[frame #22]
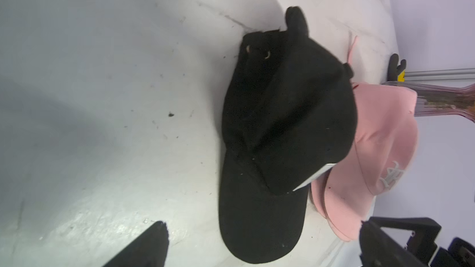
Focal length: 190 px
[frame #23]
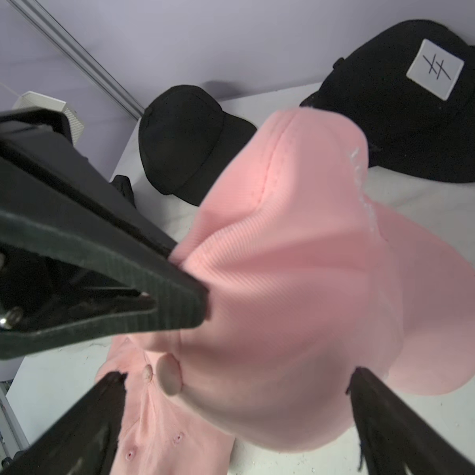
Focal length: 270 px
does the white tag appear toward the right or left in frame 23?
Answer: right
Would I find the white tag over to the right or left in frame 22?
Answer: right
